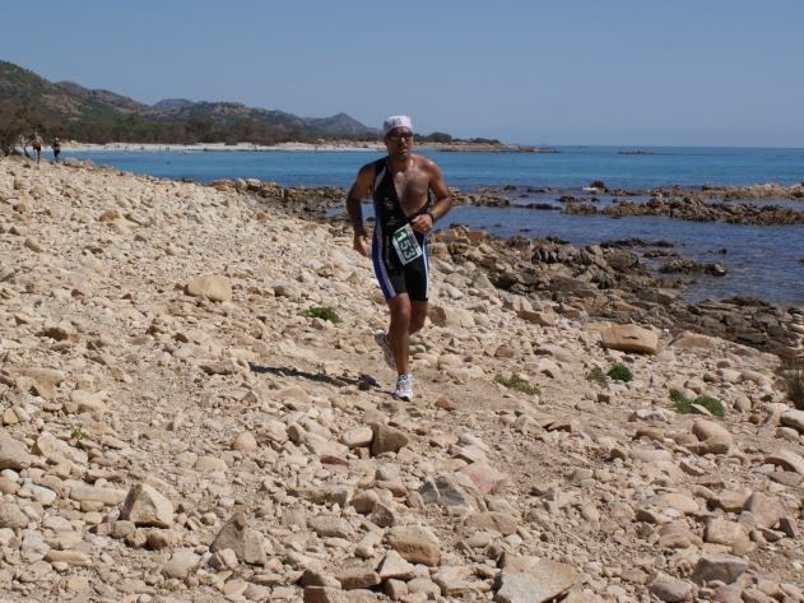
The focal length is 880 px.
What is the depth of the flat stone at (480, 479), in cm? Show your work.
Edges: (471, 463), (500, 492)
Physical span ≈ 21.8 cm
Span in pixels = sqrt((500 - 471)^2 + (492 - 463)^2) = 41 px
Depth = focal length * physical span / span in pixels = 880 * 21.8 / 41 = 467.9 cm
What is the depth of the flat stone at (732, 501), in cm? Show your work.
Edges: (708, 500), (750, 495)
Physical span ≈ 22.9 cm
Span in pixels = sqrt((750 - 708)^2 + (500 - 495)^2) = 42 px
Depth = focal length * physical span / span in pixels = 880 * 22.9 / 42 = 479.8 cm
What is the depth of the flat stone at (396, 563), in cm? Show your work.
Edges: (378, 569), (414, 569)
Physical span ≈ 15.6 cm
Span in pixels = 414 - 378 = 36 px
Depth = focal length * physical span / span in pixels = 880 * 15.6 / 36 = 381.3 cm
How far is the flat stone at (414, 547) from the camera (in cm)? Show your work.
Edges: (389, 543), (440, 543)
Physical span ≈ 22.6 cm
Span in pixels = 440 - 389 = 51 px
Depth = focal length * physical span / span in pixels = 880 * 22.6 / 51 = 390.0 cm
